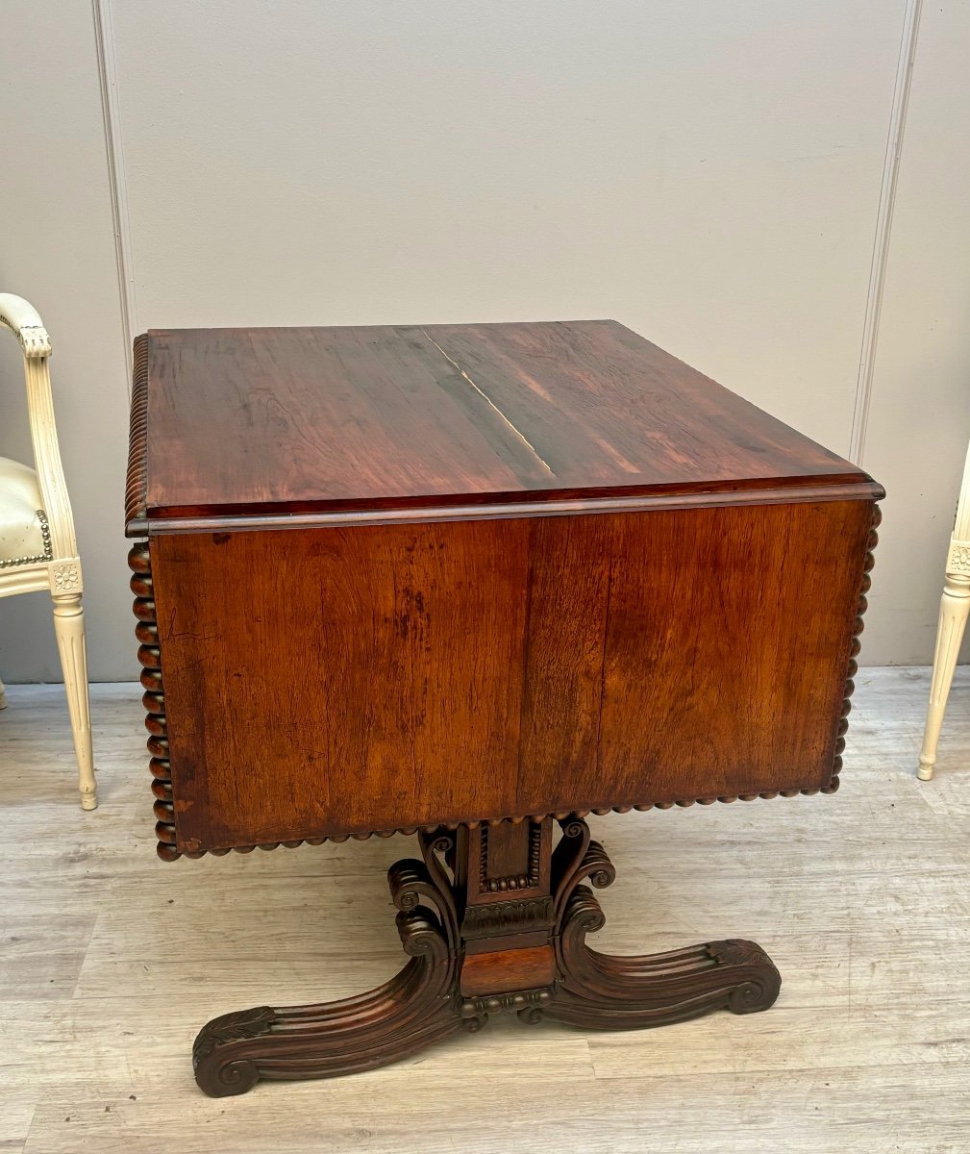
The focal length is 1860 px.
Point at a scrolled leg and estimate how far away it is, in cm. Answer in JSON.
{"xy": [347, 1019], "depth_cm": 219.7}
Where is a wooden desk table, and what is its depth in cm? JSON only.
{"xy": [478, 644], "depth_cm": 189.9}
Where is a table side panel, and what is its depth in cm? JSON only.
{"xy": [503, 667], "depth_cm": 191.4}
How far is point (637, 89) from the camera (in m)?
2.944
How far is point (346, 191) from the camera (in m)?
2.937
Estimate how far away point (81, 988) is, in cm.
234.6
